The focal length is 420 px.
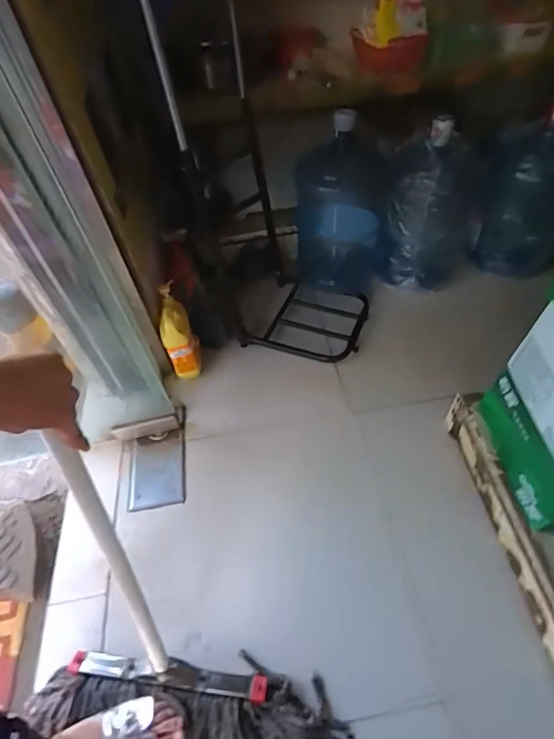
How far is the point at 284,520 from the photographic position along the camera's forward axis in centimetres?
105.2

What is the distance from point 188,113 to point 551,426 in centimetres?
118.1

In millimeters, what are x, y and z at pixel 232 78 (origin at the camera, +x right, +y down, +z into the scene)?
(-124, -815, 1167)

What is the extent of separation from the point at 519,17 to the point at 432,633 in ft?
5.456

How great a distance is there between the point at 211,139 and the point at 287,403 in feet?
2.524

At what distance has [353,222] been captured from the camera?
1.295 metres

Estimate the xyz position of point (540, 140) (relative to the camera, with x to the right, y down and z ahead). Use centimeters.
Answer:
(76.1, -66.3, 119.7)

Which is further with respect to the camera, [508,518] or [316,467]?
[316,467]

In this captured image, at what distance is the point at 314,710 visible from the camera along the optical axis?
0.744m

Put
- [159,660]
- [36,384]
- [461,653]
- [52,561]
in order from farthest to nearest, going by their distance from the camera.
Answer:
[52,561]
[461,653]
[159,660]
[36,384]

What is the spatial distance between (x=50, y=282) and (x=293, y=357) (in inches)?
25.52

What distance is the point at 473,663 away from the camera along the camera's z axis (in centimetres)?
79.5

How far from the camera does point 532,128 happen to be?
120.4 centimetres

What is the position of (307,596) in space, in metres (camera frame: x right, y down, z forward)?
(0.068, 0.509, 0.952)

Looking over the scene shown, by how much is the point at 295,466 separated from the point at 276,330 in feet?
1.385

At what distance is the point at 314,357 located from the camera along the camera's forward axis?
1.214 m

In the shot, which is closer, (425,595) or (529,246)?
(425,595)

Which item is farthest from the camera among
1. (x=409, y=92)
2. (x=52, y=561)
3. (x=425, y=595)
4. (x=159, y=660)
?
(x=409, y=92)

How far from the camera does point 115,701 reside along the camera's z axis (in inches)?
29.63

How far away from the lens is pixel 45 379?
0.379m

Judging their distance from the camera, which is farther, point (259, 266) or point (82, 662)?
point (259, 266)

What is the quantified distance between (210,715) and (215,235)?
122.2cm

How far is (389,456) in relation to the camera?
3.497ft
